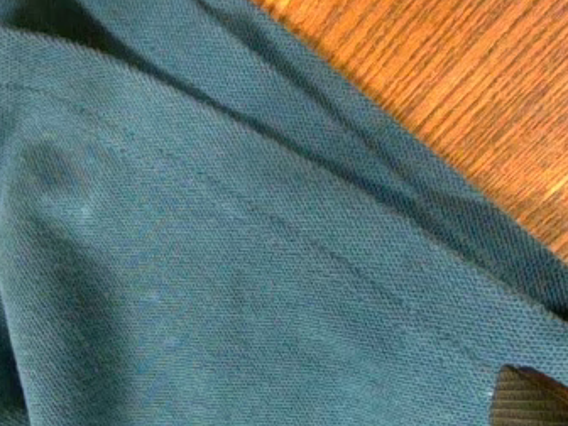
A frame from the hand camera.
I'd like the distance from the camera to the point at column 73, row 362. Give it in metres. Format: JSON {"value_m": 0.164}
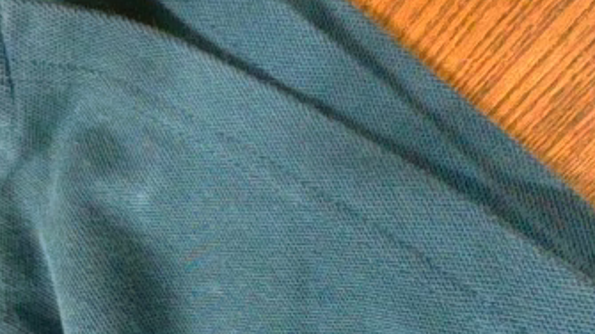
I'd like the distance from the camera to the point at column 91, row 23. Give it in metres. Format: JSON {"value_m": 0.153}
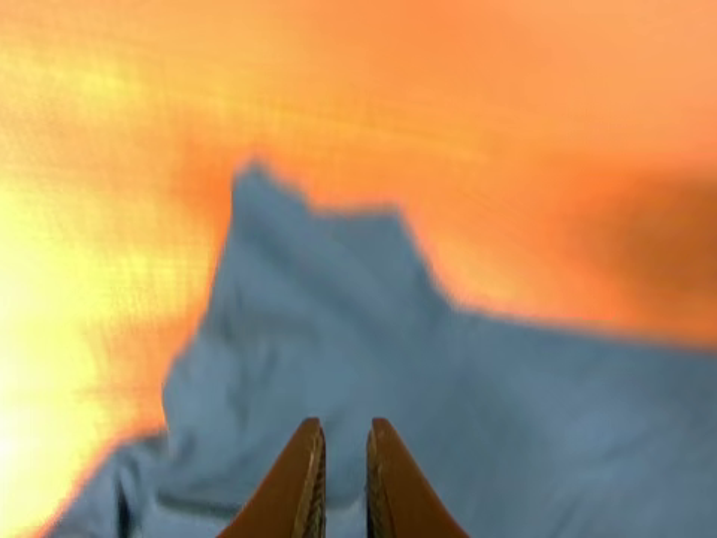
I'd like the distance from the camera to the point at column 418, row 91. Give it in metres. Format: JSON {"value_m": 0.377}
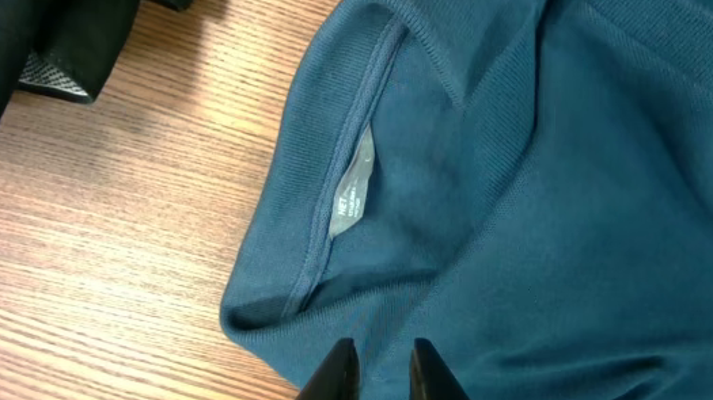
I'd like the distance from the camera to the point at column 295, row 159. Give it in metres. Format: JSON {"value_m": 0.185}
